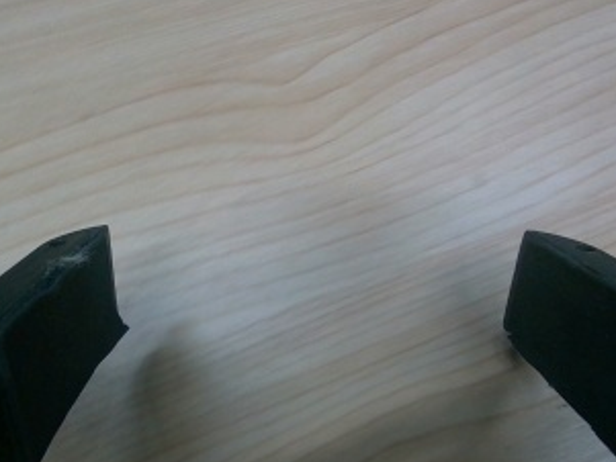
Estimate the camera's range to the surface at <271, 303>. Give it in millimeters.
111 mm.
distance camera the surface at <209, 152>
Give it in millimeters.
133 mm.
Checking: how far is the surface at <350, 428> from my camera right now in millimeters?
97 mm.
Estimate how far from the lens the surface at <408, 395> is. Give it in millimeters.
99 mm.
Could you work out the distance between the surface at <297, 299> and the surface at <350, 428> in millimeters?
32 mm.
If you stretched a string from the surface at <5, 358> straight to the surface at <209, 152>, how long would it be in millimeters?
87 mm.
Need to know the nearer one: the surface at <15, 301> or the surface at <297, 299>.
The surface at <15, 301>.
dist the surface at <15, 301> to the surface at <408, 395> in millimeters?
80 mm.
